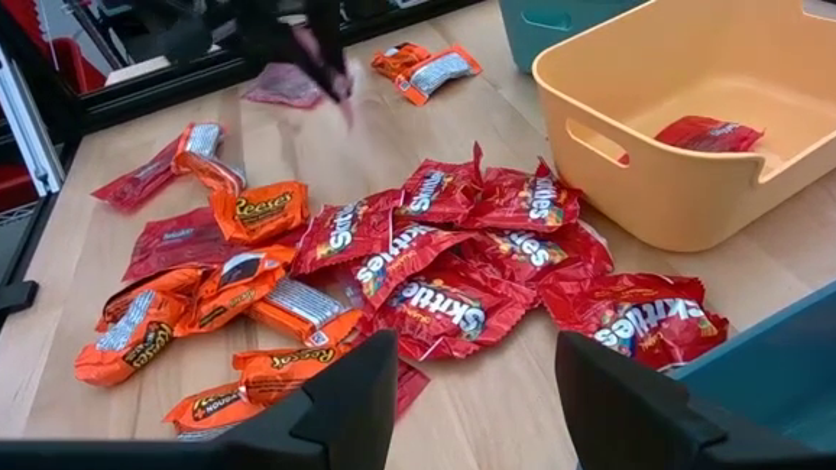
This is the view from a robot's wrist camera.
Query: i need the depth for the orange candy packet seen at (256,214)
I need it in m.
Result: 0.338 m or so.
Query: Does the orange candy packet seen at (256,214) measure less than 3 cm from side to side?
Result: No.
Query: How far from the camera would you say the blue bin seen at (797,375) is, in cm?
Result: Roughly 17.0 cm from the viewpoint.
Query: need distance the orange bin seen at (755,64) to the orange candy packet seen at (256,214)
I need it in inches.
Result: It's about 14.9 in.
